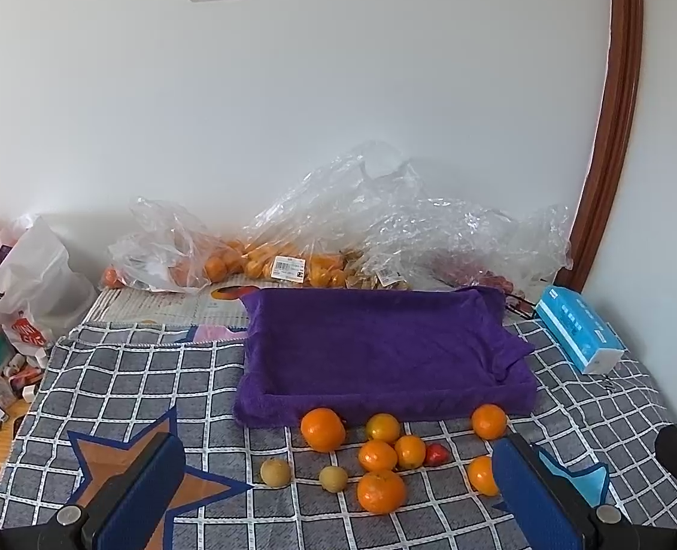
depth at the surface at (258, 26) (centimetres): 50
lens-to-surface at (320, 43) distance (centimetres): 52
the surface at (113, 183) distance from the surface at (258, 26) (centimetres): 37
